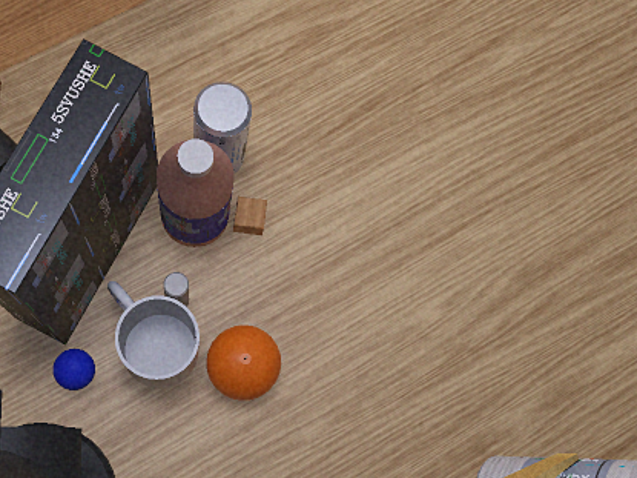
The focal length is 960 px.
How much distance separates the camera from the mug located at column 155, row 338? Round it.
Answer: roughly 0.94 m
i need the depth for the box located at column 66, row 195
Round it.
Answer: roughly 0.68 m
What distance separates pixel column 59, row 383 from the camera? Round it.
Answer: roughly 0.89 m
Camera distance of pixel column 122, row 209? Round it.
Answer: roughly 0.87 m
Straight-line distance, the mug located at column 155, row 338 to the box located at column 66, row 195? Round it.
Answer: roughly 0.29 m
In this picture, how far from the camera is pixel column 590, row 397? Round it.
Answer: roughly 0.98 m
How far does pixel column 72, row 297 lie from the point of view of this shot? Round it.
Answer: roughly 0.85 m
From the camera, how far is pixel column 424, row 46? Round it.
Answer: roughly 1.05 m
